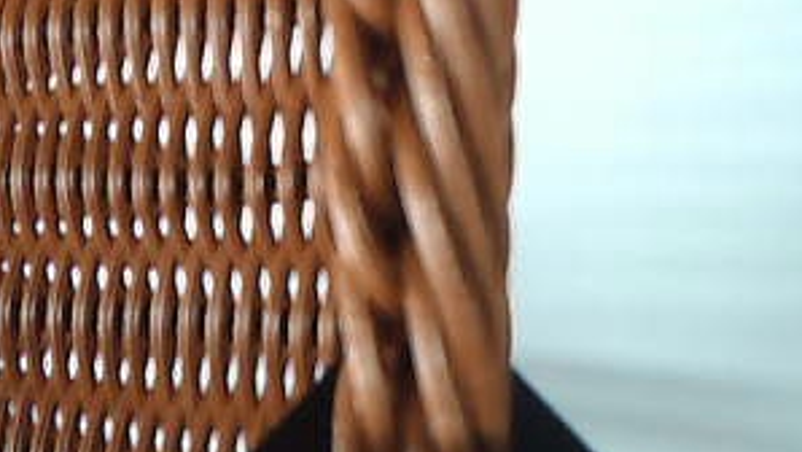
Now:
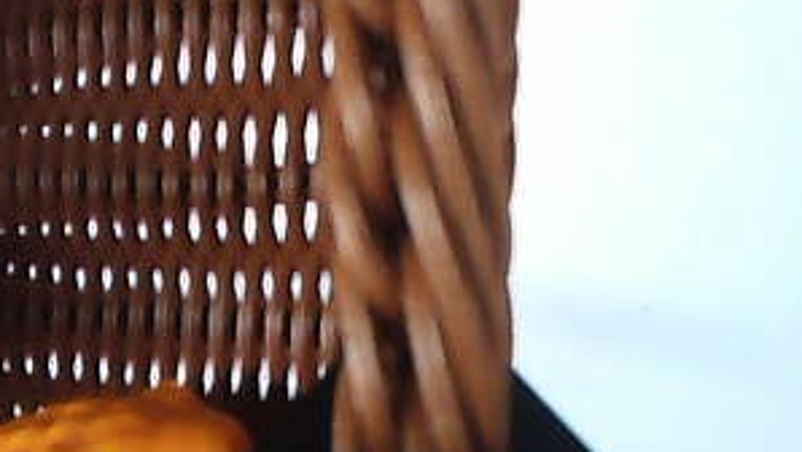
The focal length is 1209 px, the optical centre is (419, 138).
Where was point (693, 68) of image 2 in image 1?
hidden
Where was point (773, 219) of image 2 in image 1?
[564, 187]
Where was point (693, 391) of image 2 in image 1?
hidden
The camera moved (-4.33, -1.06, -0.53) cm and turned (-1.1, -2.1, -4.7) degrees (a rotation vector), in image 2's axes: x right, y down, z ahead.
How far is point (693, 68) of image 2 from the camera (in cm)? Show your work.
Same point in image 1: hidden, so can't triangulate
Depth ≈ 33.9 cm
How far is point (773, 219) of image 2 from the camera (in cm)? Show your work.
Same point in image 1: (564, 187)
Lens distortion: small
With the camera's turn undone = (564, 187) rotated by (1.1, 2.1, 4.7) degrees = (605, 178)
Parallax in x = 605 - 773 = -168 px
Pixels from centre = 605 - 419 = 186 px
Depth = (focal length * move right - pixels from centre * move ahead) / parallax = (1209 * (-4.33) - 186 * (-0.53)) / (-168) = (-5234.97 - (-98.58)) / (-168) = -5136.39 / (-168) = 30.6 cm
